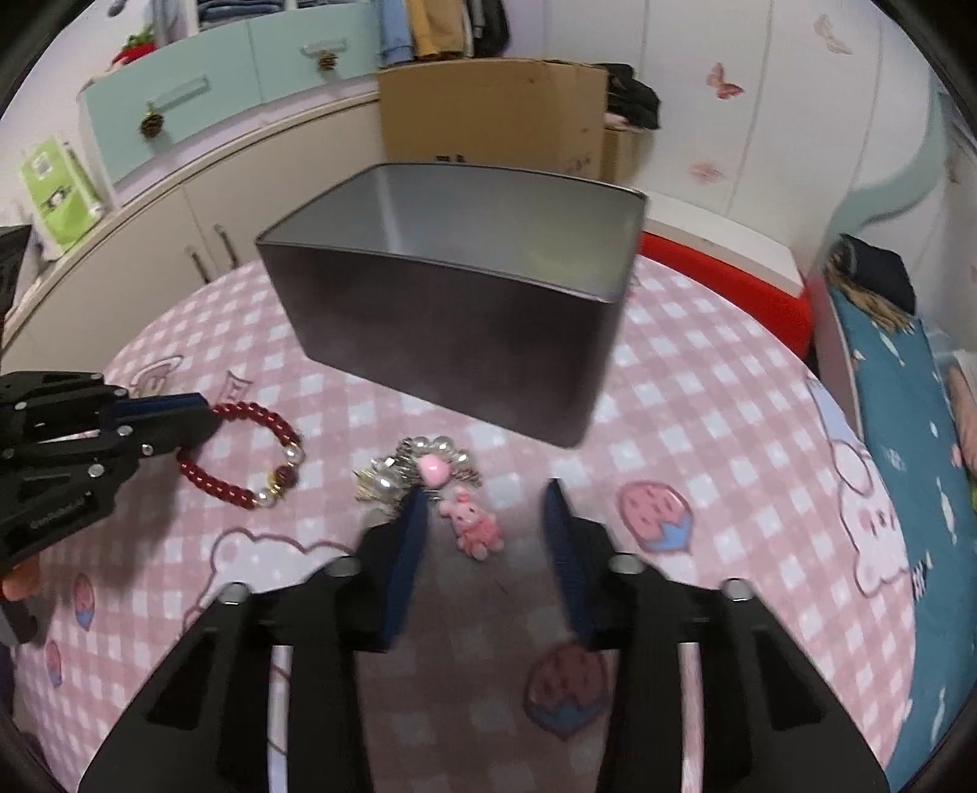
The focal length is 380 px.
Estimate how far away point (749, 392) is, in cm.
15.2
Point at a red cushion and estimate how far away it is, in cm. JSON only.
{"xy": [785, 315], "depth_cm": 82.0}
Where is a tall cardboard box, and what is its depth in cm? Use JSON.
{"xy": [483, 111], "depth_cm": 57.1}
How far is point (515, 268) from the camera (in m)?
0.198
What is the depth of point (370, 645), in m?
0.064
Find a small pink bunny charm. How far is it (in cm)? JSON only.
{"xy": [476, 529], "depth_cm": 12.0}
